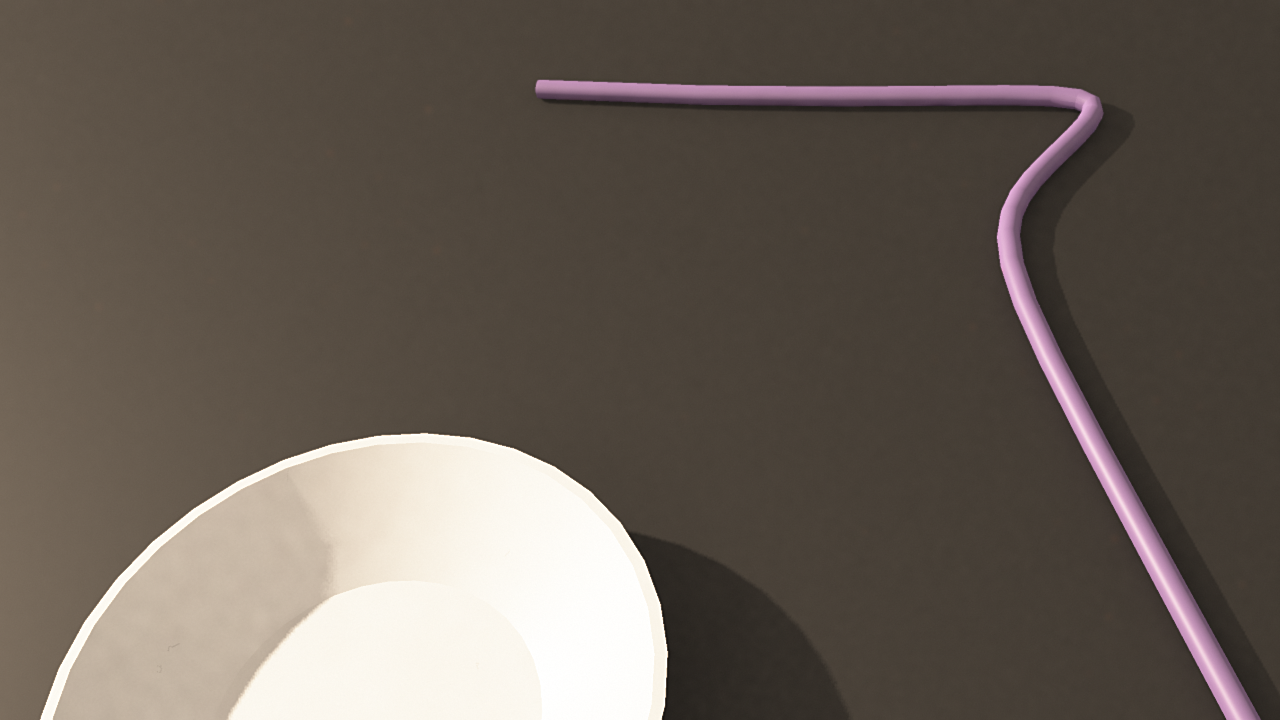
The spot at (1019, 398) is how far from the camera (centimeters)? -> 38.5
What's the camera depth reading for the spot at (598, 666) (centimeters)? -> 33.4
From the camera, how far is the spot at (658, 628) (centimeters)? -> 32.6
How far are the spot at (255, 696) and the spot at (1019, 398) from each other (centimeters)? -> 21.4
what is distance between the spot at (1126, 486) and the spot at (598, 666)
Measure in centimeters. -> 13.8
